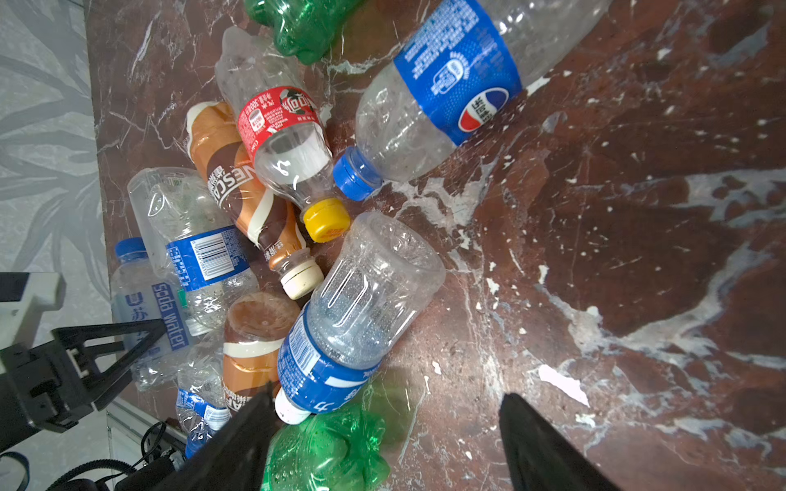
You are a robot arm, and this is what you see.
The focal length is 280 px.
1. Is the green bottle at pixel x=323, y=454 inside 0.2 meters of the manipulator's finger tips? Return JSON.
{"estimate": true}
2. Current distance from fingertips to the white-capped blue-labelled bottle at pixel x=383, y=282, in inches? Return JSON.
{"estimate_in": 2.3}
